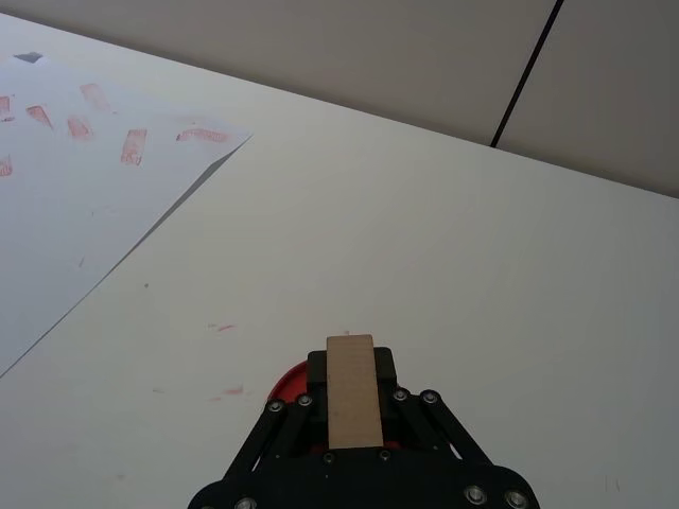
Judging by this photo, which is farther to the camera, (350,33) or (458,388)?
(350,33)

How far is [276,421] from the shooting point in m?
0.140

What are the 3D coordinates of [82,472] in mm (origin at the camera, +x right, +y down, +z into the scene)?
(-97, 83, 157)

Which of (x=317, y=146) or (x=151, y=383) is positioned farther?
(x=317, y=146)

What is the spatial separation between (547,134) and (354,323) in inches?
8.85

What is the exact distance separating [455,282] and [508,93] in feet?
0.528

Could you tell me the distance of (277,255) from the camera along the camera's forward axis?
238 mm

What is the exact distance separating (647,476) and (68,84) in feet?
1.415

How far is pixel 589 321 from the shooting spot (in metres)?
0.234

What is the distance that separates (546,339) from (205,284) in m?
0.184

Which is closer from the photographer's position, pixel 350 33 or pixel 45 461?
pixel 45 461

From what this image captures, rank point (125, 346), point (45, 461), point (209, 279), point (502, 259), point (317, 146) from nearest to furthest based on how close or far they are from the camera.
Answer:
point (45, 461)
point (125, 346)
point (209, 279)
point (502, 259)
point (317, 146)

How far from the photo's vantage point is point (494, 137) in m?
0.331

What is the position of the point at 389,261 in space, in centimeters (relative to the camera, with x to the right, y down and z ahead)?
(3.0, 0.4, 24.5)

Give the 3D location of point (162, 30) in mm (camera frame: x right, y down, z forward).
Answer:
(-149, -190, 350)

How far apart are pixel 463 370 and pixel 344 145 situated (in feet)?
0.590

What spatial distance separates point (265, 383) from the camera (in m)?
0.188

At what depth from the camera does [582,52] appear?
27.4cm

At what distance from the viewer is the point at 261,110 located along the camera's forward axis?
0.323 metres

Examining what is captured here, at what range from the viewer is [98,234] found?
0.232 metres

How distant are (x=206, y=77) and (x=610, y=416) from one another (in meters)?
0.360

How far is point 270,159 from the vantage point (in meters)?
0.288

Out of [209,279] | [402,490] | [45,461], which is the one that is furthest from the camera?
[209,279]
